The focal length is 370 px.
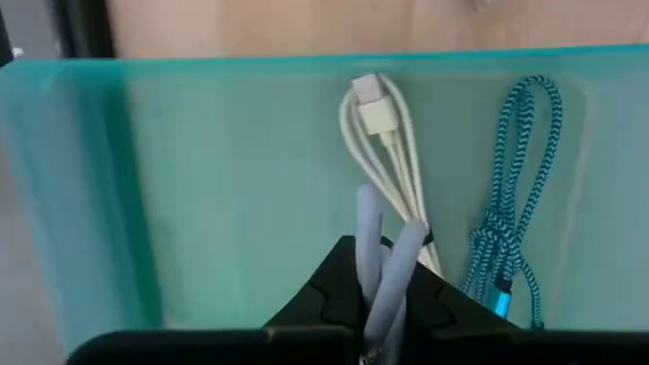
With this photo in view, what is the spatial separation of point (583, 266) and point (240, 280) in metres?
0.193

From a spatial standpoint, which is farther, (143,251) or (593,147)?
(143,251)

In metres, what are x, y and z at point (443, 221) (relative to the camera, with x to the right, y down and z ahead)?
(0.062, 0.020, 0.192)

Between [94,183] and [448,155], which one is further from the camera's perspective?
[94,183]

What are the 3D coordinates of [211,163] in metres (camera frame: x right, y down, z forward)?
(-0.065, -0.011, 0.215)

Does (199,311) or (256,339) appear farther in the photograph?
(199,311)

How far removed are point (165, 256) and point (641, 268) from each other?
269 mm

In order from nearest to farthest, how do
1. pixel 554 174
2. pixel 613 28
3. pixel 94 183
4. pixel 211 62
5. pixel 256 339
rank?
pixel 256 339 → pixel 613 28 → pixel 554 174 → pixel 211 62 → pixel 94 183

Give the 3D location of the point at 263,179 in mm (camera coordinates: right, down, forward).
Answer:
(-35, -2, 211)

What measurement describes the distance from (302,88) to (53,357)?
1.033 feet

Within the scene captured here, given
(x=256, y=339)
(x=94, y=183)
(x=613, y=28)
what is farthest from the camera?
(x=94, y=183)

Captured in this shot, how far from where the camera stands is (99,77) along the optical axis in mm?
210

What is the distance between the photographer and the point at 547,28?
158 millimetres

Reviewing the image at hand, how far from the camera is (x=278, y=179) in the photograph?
20.9 cm

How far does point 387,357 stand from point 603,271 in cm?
16.8

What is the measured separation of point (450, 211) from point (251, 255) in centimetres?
12.0

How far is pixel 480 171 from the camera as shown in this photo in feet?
0.592

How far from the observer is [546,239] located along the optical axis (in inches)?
7.26

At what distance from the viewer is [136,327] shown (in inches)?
10.41

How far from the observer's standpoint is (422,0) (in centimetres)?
16.6

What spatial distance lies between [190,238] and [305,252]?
76 millimetres

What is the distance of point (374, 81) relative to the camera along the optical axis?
0.568 ft

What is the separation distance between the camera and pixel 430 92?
0.577 feet
